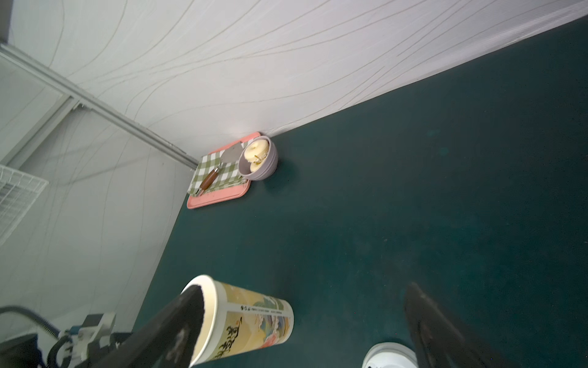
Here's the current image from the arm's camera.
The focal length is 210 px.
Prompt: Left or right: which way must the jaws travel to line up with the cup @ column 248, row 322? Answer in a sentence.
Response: Relative to the gripper, the cup @ column 248, row 322 is on the left.

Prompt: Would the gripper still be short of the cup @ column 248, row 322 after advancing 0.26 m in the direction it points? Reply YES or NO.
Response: NO.

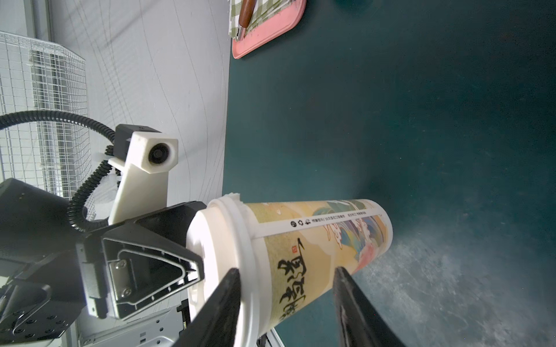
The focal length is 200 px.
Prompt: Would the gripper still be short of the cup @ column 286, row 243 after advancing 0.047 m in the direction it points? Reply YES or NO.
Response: NO.

